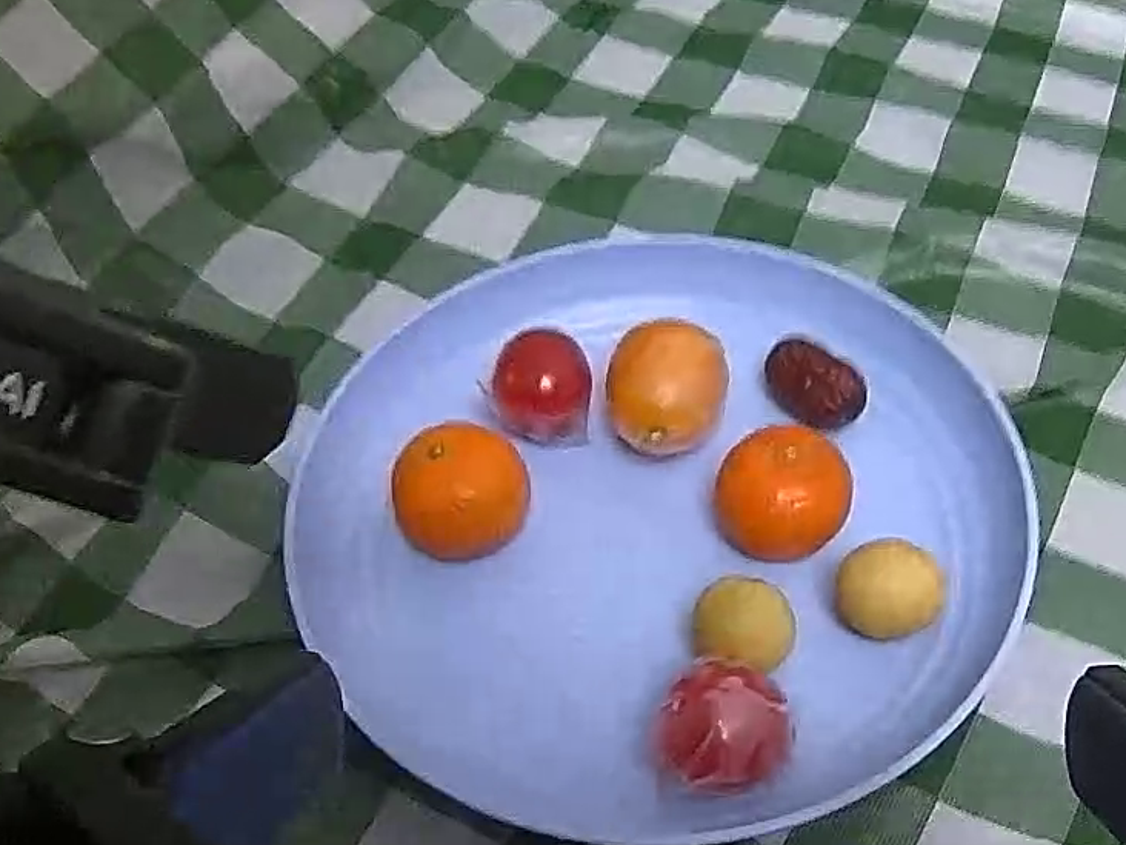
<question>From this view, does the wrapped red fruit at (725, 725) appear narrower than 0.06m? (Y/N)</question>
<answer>Y.</answer>
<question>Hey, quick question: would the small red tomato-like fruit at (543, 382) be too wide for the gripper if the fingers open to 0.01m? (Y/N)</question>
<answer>Y.</answer>
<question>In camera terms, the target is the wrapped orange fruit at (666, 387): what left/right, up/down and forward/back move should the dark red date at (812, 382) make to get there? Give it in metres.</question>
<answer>Left 0.042m, down 0.001m, back 0.016m.</answer>
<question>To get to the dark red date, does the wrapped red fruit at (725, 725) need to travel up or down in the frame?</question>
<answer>Up.</answer>
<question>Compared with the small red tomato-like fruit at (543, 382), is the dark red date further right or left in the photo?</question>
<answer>Right.</answer>
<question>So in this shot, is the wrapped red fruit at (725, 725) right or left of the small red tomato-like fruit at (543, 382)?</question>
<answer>Right.</answer>
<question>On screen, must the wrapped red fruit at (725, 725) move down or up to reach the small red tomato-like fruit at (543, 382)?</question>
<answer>Up.</answer>
